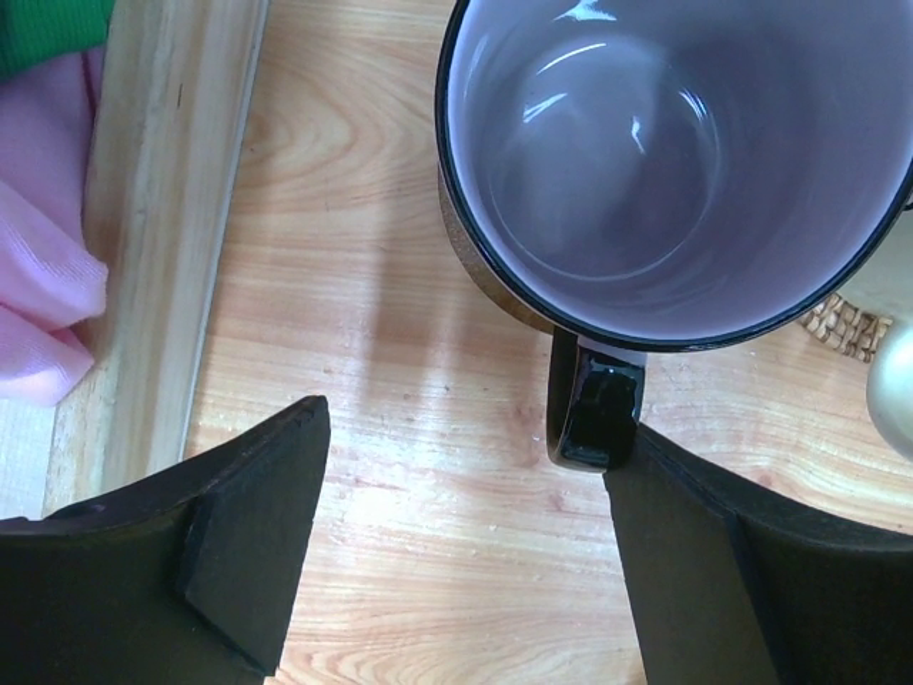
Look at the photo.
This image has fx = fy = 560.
(1) Could you work out how far sideways the hand must move to line up with the coaster at pixel [477, 280]?
Solution: 0.4 centimeters right
(2) Report the distance the purple cup at pixel [672, 157] lies ahead of the fingertips along the gripper's heading.
(A) 5.4 centimeters
(B) 8.1 centimeters
(C) 12.3 centimeters
Solution: B
(3) is it lined up with the purple cup at pixel [672, 157] within 4 centimeters or not
(A) Yes
(B) No
Solution: B
(4) how far forward along the tool axis is the coaster at pixel [477, 280] relative to the finger tips
(A) 3.6 centimeters
(B) 2.2 centimeters
(C) 6.1 centimeters
(D) 10.2 centimeters
Solution: C
